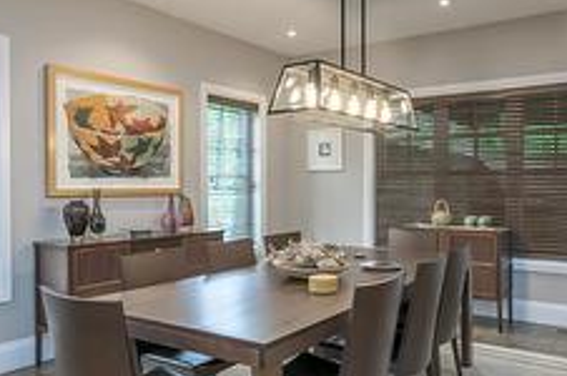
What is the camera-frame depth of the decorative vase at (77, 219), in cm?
355.1
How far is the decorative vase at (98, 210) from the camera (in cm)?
376.4
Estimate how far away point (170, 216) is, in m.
4.301
